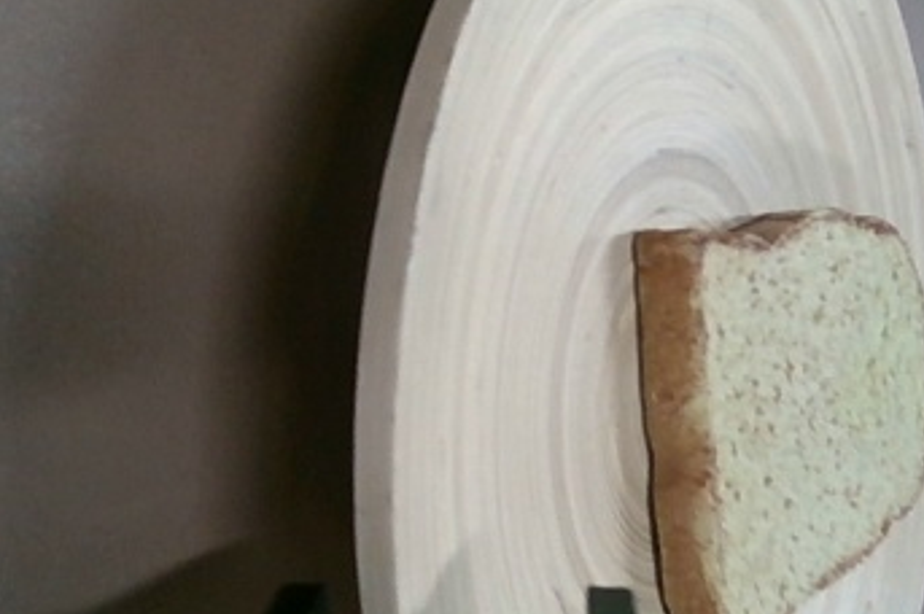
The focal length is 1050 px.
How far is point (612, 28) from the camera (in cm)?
24.2
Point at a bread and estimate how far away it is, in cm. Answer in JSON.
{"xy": [796, 426], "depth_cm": 30.3}
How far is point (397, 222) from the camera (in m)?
0.16
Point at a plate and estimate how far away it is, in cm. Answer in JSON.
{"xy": [623, 33], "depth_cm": 24.7}
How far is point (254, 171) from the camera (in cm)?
18.6
